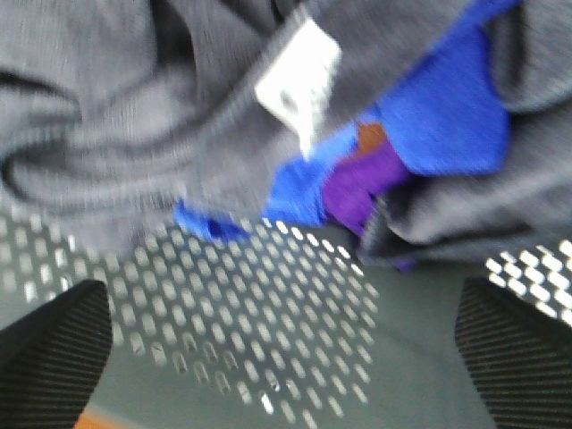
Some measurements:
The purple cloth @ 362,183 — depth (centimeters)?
25.2 cm
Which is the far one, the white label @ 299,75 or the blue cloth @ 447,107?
the blue cloth
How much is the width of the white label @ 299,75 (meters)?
0.026 m
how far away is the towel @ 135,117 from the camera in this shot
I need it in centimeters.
17.1 cm
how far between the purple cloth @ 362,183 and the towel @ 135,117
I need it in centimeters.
13.2 cm
